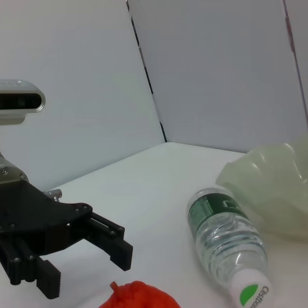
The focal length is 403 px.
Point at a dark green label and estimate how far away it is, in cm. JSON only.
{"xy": [214, 206], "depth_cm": 41.0}
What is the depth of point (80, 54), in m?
0.847
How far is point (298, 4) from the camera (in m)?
0.519
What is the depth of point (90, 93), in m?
0.866
